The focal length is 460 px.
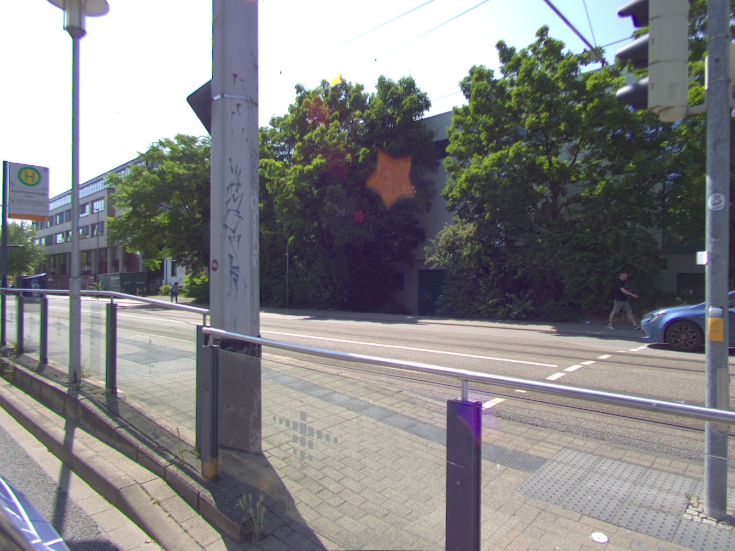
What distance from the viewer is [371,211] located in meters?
23.1

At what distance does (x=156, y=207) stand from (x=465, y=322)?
87.6ft

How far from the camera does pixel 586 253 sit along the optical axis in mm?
14547

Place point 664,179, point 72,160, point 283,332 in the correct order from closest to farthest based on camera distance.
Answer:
point 72,160 → point 283,332 → point 664,179

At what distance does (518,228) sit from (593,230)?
14.0 ft

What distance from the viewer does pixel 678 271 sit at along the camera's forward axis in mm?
18475

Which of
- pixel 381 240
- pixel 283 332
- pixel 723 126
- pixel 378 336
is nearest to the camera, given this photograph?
pixel 723 126

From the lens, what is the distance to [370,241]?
22609 millimetres

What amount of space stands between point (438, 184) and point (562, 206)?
9.66m

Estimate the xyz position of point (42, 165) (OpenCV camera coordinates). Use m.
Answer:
(-6.94, -2.29, 9.96)

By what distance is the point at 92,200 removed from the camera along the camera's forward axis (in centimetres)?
7195

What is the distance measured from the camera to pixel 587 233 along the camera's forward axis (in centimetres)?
1500

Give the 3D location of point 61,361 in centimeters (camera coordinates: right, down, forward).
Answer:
(-458, 125, 700)

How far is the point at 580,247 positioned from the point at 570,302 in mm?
4328

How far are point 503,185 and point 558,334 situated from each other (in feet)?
16.8

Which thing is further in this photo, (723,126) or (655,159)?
(655,159)

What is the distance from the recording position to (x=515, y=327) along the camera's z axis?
15.1m

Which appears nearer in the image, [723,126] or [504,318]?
[723,126]

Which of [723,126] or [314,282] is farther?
[314,282]

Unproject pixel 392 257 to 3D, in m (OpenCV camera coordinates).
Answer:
(1.40, -0.98, 25.29)

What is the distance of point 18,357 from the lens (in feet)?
23.8

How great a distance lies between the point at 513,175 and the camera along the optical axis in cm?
1776

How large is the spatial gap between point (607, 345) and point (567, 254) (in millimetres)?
5329
